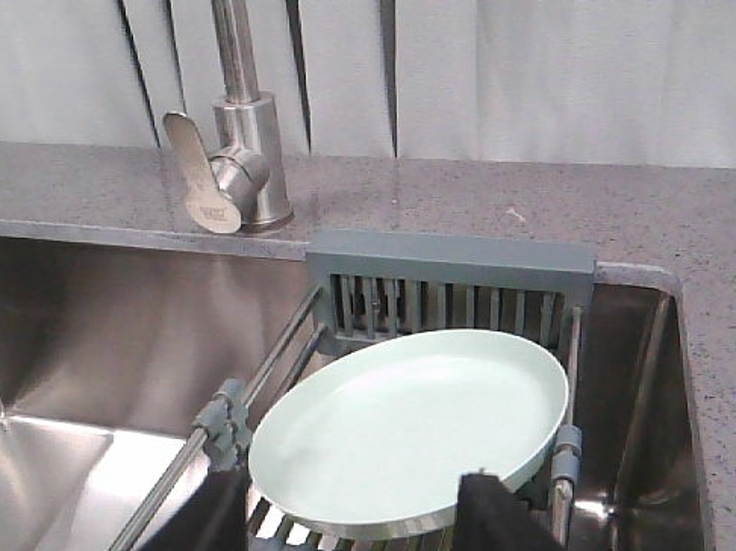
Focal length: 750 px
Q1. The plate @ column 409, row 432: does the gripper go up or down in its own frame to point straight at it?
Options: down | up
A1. down

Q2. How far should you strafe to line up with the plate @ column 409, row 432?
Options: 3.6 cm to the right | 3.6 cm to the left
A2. 3.6 cm to the right

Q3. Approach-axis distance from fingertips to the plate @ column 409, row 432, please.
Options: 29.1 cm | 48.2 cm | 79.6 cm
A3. 29.1 cm

